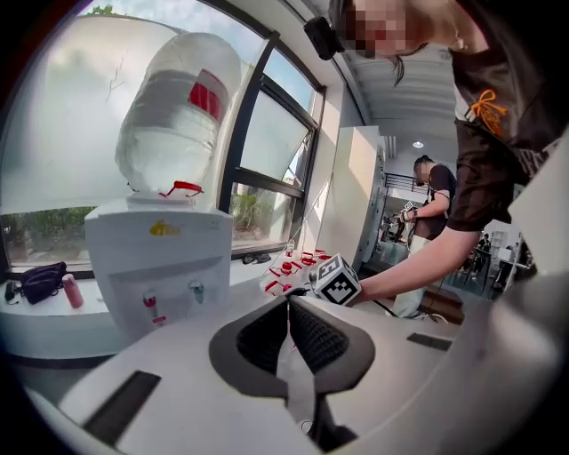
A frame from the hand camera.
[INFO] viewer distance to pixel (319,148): 55.9 inches
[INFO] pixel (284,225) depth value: 64.0 inches
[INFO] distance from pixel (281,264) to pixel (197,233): 36.4 inches
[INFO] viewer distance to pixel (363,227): 46.6 inches
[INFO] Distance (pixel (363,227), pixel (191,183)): 52.0 inches
